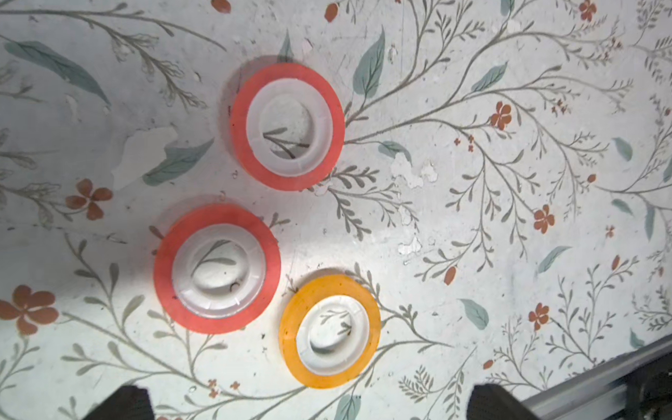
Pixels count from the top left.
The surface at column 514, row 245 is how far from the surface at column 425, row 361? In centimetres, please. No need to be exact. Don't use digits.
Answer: nine centimetres
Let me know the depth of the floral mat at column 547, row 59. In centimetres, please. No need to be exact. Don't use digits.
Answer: twenty-one centimetres
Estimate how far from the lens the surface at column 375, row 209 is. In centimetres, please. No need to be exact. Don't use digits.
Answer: eighteen centimetres
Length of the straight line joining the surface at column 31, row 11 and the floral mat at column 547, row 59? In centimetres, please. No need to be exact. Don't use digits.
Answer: twenty-five centimetres
